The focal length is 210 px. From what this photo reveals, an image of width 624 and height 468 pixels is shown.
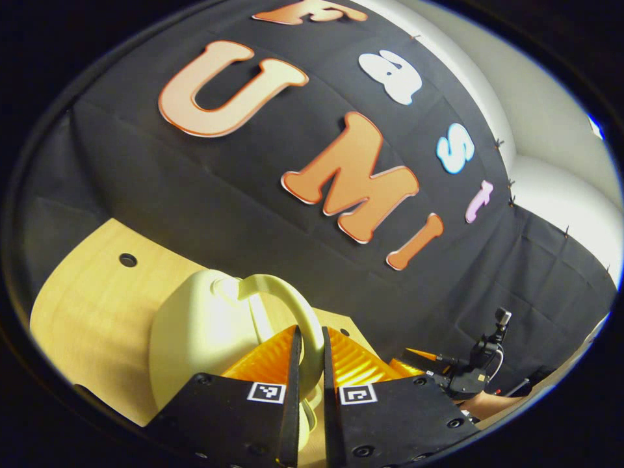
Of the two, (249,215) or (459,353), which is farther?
(459,353)

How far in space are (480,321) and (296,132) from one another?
1304 millimetres

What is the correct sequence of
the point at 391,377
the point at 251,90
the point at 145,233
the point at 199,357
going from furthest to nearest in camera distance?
the point at 145,233 → the point at 251,90 → the point at 199,357 → the point at 391,377

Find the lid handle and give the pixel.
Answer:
(288, 302)

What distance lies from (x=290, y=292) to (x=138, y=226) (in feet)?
2.117

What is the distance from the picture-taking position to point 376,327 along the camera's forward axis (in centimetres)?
100.6

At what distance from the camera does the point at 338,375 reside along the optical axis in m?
0.077

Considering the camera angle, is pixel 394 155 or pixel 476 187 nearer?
pixel 394 155

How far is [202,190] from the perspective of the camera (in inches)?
19.39

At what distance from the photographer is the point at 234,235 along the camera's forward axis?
58.6 cm

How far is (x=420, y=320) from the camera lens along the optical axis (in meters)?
1.024

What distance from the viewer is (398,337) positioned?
1040 millimetres

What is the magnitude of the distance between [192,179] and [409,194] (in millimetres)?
655

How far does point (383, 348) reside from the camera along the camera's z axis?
3.441 feet

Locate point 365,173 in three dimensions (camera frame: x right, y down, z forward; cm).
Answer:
(15.3, -19.8, 55.8)

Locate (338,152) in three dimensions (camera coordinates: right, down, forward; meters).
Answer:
(0.071, -0.247, 0.512)

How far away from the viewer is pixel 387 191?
1.980 feet

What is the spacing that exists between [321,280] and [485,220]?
929 millimetres
